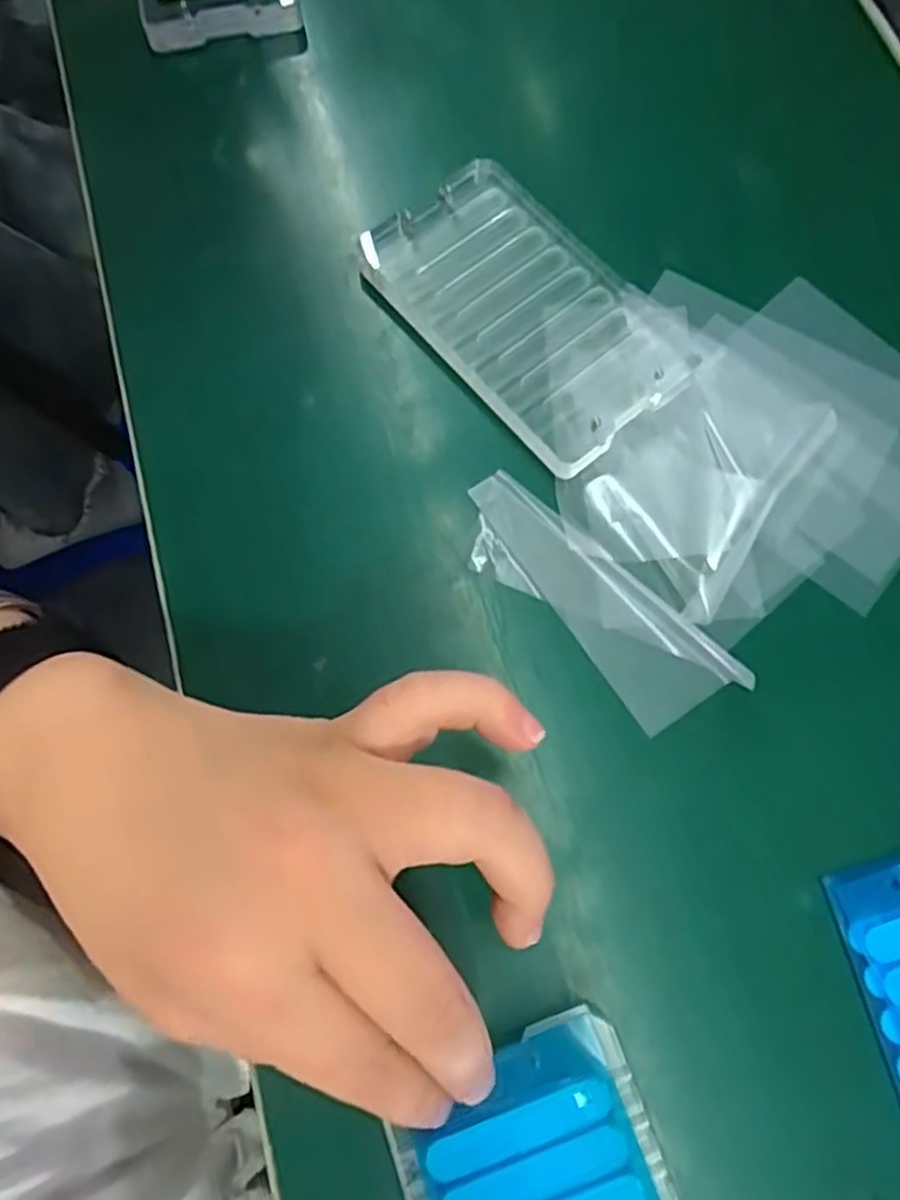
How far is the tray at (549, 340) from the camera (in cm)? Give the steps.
Edge pixels: (380, 224), (605, 453)
True span ≈ 12.0 cm
Span in pixels = √((605 − 380)² + (453 − 224)²) = 321 px
Focal length ≈ 780 px
Depth = focal length × true span ÷ span in pixels = 780 × 12.0 ÷ 321 = 29.2 cm
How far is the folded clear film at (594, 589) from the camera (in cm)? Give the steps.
Edge pixels: (469, 489), (710, 696)
True span ≈ 10.5 cm
Span in pixels = √((710 − 469)² + (696 − 489)²) = 318 px
Depth = focal length × true span ÷ span in pixels = 780 × 10.5 ÷ 318 = 25.8 cm
